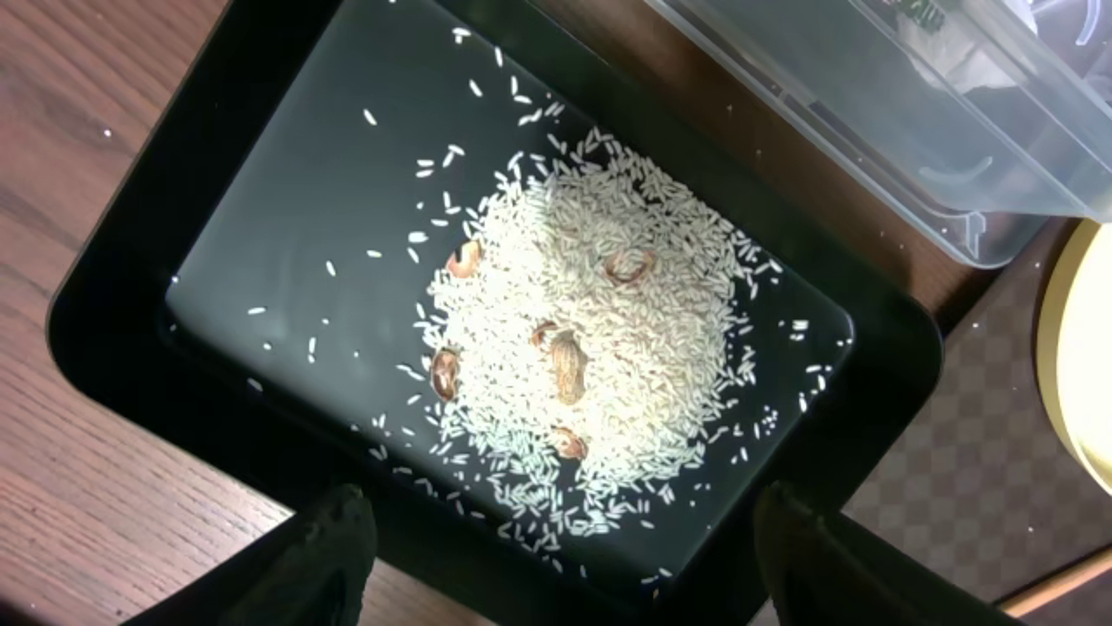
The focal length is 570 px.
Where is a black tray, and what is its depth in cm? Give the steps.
Location: (160, 390)
Edges: (166, 116), (779, 476)
Apparent size = √((779 − 166)² + (476 − 116)²) = 711 px
Real size ≈ 26.5 cm
Distance from the camera = focal length × real size ÷ apparent size = 570 × 26.5 ÷ 711 = 21.2 cm
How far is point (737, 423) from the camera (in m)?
0.246
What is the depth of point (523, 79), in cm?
21.3
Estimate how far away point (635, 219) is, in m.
0.225
